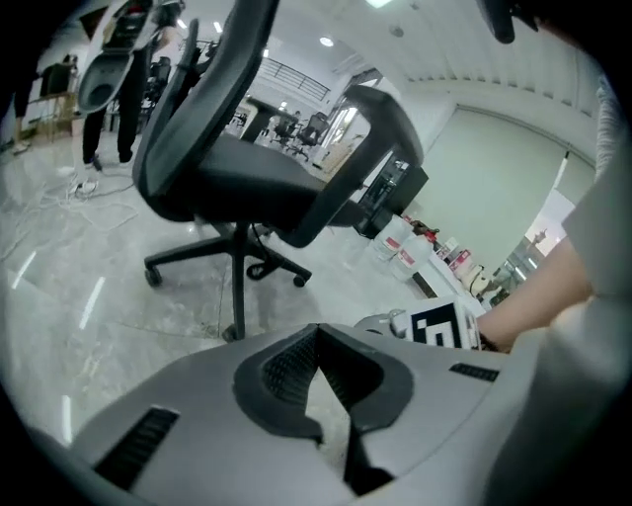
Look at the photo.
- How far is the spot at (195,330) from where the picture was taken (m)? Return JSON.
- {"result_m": 0.36}
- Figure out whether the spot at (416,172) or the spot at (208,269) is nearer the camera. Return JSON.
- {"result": "spot at (208,269)"}
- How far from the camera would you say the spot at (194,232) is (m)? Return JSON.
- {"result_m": 0.60}
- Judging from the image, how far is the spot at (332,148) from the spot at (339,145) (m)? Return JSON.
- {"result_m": 0.20}
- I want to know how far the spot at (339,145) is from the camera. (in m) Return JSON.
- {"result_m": 3.06}
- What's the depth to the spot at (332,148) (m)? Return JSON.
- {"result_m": 3.19}
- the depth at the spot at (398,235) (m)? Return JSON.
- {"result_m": 1.41}
